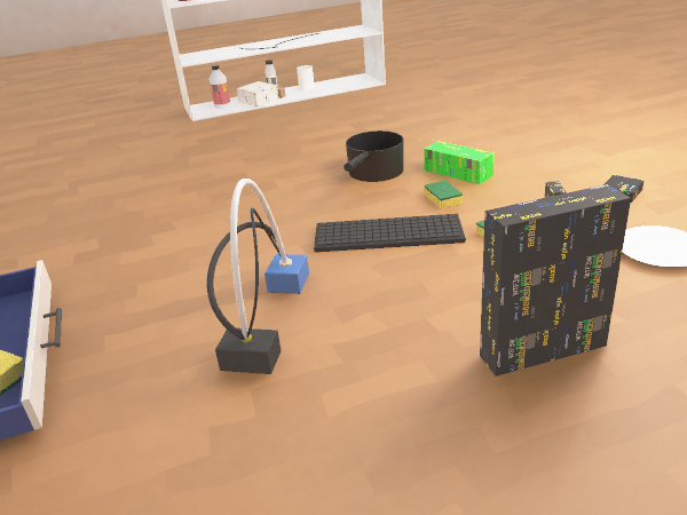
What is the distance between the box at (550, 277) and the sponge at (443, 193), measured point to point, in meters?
0.68 m
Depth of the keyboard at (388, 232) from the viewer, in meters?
1.53 m
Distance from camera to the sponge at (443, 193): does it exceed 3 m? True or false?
false
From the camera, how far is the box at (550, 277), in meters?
1.01 m
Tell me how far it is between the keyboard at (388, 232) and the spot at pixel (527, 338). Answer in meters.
0.55 m
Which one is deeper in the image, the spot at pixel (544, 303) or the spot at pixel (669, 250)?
the spot at pixel (669, 250)
